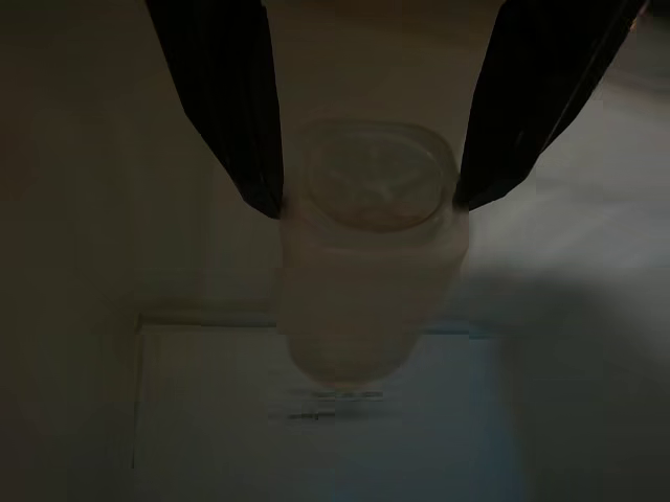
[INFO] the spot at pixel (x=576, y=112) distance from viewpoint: 7cm
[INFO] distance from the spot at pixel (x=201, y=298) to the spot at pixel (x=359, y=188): 24cm
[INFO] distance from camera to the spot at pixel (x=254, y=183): 9cm
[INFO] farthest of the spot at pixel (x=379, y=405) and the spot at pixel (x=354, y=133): the spot at pixel (x=379, y=405)
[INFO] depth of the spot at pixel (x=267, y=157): 9cm
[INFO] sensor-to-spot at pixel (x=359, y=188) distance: 11cm
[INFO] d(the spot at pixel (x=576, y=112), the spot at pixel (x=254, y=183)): 6cm
